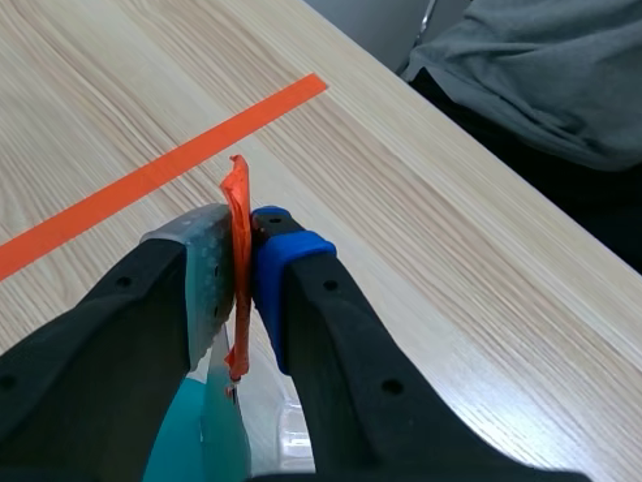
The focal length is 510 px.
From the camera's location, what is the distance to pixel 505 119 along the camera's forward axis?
63.2 cm

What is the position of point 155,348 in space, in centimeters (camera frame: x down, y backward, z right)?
(1.9, -9.0, -2.9)

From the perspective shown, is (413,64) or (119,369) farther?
(413,64)

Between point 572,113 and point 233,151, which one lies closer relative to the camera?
point 233,151

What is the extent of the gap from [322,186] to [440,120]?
133 millimetres

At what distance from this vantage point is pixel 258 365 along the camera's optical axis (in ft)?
0.96

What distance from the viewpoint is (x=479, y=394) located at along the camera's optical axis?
12.49 inches

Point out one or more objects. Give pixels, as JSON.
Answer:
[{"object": "beaker", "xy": [194, 459]}]

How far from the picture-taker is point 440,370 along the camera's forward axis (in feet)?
1.04

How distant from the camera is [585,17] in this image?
0.52 metres

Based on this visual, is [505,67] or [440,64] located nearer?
[505,67]

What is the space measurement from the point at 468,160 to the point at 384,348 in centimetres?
36.2

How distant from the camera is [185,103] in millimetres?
371

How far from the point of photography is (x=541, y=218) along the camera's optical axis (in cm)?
39.9

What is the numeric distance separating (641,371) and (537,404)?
0.09m

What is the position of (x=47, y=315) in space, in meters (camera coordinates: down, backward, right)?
(0.042, -0.274, -0.151)

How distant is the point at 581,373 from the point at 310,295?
1.031ft

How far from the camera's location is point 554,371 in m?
0.34
